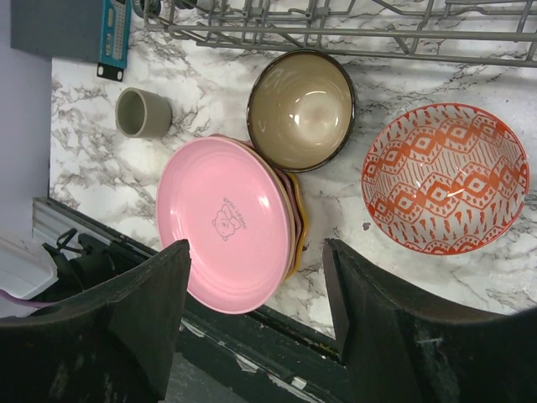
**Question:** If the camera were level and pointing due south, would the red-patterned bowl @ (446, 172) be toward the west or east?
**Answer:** west

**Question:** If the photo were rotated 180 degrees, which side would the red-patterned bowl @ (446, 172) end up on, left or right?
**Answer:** left

